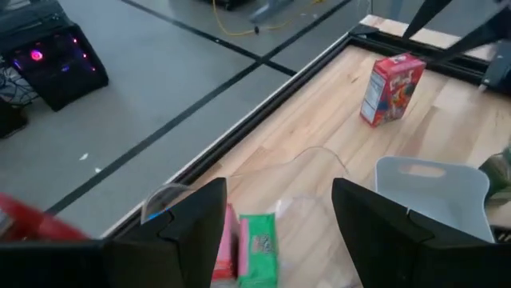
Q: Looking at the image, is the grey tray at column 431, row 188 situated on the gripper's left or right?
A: right
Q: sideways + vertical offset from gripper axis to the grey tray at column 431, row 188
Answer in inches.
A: right by 9.6 in / down by 5.1 in
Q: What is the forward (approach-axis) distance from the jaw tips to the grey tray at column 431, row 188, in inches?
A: about 9.3 in
